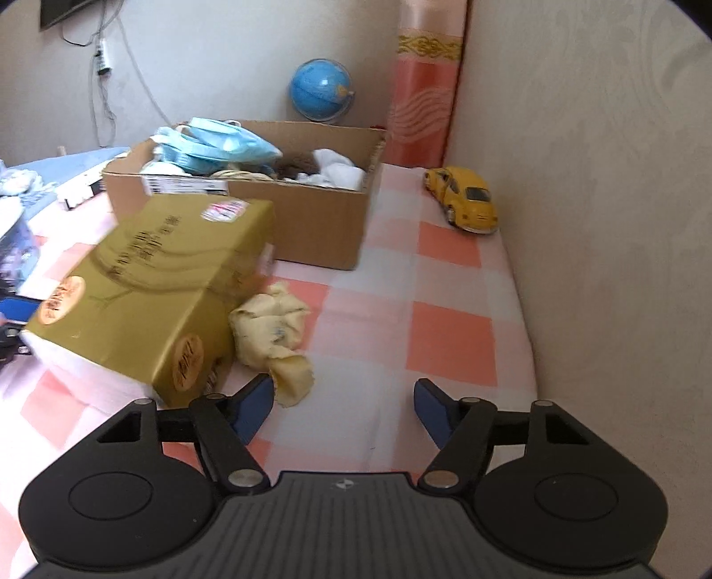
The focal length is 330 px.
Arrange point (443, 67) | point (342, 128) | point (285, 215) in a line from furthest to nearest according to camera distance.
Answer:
point (443, 67)
point (342, 128)
point (285, 215)

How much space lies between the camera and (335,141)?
29.0 cm

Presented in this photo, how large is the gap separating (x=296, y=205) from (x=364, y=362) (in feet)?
0.340

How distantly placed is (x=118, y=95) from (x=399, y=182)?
1.562 metres

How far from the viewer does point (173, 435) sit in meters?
0.078

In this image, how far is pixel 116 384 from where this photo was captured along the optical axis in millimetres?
101

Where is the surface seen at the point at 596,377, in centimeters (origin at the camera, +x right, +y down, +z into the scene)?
(12.3, 3.5, 12.5)

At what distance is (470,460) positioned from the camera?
6.1 centimetres

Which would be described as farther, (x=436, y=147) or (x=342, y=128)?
(x=436, y=147)

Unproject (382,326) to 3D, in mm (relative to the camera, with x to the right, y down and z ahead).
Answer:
(23, 12, 199)

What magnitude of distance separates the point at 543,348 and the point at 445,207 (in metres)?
0.174

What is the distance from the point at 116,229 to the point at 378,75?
3.660 feet

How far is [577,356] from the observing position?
0.145 metres

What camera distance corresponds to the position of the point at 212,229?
15.8 centimetres

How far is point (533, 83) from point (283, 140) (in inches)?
10.01

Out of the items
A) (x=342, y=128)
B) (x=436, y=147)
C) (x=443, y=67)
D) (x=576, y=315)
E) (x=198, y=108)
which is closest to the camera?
(x=576, y=315)

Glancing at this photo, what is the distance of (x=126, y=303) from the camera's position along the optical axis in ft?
0.390

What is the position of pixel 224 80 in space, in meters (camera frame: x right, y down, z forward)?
(-0.469, -0.873, 1.012)

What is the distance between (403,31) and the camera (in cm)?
53.3

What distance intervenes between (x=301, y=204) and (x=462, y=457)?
0.174m

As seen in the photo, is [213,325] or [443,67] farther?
[443,67]

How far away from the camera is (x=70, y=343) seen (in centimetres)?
10.2

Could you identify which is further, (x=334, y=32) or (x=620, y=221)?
(x=334, y=32)
